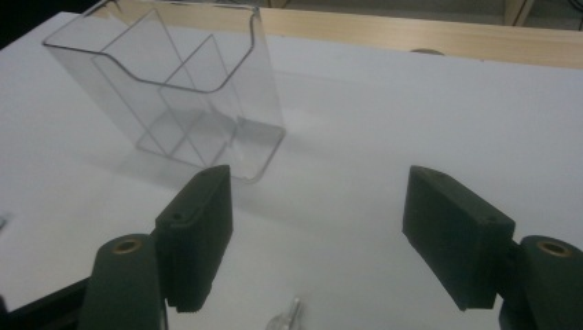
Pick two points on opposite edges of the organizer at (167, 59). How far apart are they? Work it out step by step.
Physical size ≈ 13.6 cm
Edges: (81, 86), (276, 94)
Size in pixels = √((276 - 81)² + (94 - 86)²) = 195 px
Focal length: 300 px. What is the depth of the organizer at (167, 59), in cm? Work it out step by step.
Depth = focal length × physical size / size in pixels = 300 × 13.6 / 195 = 20.9 cm
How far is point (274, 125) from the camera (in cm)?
22.4
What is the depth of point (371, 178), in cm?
21.1
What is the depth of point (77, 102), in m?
0.32
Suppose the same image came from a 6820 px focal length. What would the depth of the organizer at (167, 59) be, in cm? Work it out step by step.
Depth = focal length × physical size / size in pixels = 6820 × 13.6 / 195 = 475.7 cm
